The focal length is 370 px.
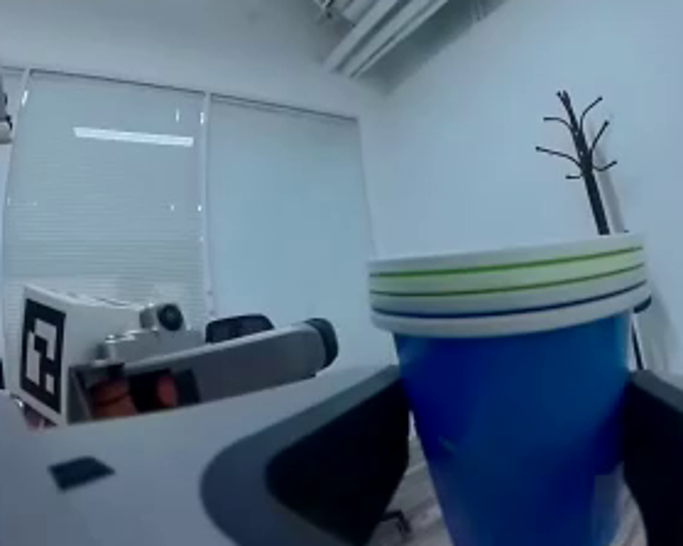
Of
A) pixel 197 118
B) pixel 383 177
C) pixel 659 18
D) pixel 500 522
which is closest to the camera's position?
pixel 500 522

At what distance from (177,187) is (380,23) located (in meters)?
1.73

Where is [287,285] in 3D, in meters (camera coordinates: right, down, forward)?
(-0.357, 0.083, 2.661)

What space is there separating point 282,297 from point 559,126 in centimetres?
202.8

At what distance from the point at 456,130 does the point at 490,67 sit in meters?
0.48

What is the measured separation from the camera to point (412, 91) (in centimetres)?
263.7

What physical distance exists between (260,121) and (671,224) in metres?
2.62

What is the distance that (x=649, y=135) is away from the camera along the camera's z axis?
1.10 meters

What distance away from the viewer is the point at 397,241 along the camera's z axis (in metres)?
2.92

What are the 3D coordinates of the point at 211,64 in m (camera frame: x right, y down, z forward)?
(-0.989, -1.343, 2.454)

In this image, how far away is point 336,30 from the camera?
9.494 ft

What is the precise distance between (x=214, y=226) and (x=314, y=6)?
199.2cm

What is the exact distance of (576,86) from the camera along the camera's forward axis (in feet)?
4.57

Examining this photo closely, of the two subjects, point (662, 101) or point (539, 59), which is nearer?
point (662, 101)

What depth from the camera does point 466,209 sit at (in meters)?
2.22

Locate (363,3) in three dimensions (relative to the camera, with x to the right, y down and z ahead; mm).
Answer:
(5, -1765, 2150)

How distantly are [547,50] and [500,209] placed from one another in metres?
0.96

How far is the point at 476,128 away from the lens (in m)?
2.06

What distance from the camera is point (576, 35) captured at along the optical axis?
1334mm

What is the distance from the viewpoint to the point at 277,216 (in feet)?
8.72

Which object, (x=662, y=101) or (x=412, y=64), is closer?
(x=662, y=101)

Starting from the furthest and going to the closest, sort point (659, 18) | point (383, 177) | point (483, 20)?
1. point (383, 177)
2. point (483, 20)
3. point (659, 18)

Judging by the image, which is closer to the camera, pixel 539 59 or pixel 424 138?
pixel 539 59
